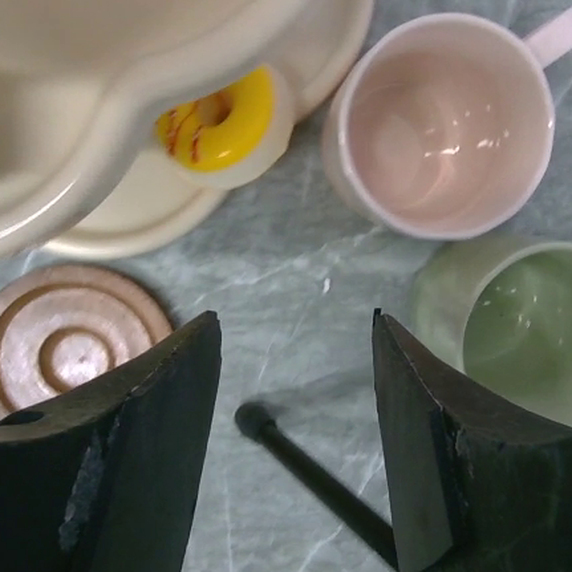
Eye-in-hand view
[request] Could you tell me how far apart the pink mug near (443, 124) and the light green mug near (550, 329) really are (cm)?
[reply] 13.1 centimetres or so.
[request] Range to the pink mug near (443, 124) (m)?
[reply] Maybe 0.290 metres.
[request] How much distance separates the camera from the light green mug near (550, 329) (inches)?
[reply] Somewhere near 11.7 inches.
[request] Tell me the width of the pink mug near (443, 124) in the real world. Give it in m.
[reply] Just about 0.087 metres.
